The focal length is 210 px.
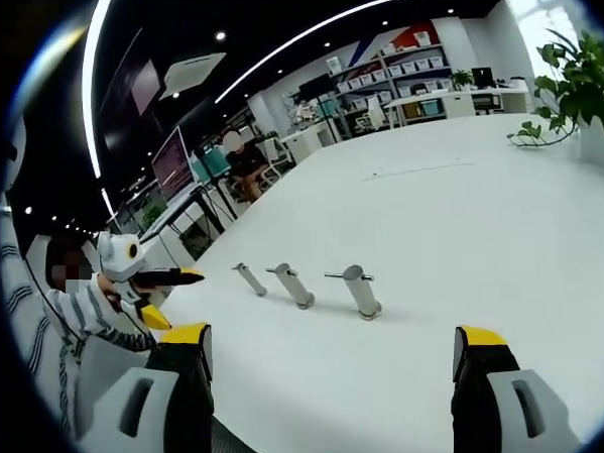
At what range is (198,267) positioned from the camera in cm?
55.4

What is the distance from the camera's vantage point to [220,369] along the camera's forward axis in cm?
22.8

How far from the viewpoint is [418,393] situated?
11.4 centimetres

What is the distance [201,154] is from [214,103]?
1.596 ft

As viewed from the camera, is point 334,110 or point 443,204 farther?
point 334,110

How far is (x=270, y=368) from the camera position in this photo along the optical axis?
0.204m

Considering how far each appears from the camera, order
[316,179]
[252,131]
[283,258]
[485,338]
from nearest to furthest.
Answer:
[485,338] → [283,258] → [316,179] → [252,131]

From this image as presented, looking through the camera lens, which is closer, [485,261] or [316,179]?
[485,261]

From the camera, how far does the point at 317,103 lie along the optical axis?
3628 mm

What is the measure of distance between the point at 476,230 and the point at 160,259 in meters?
2.067

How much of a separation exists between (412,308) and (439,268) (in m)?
0.061

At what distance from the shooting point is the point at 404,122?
13.237 ft

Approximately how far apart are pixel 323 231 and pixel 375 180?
0.671 feet

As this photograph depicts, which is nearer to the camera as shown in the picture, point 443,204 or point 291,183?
point 443,204

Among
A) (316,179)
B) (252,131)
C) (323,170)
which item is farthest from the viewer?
(252,131)

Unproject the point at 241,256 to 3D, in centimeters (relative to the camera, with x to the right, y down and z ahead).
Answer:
(-14.1, 6.9, 47.8)

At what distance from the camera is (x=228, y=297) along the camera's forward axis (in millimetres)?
365

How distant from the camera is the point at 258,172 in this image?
2.366 m

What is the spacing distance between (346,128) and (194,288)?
14.096 ft

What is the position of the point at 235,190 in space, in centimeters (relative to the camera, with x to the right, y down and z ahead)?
(-78.7, -42.8, 241.1)

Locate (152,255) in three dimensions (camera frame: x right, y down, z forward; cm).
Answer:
(-133.1, 24.0, 154.2)

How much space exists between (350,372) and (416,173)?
429 mm

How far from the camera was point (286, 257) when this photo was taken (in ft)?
1.266
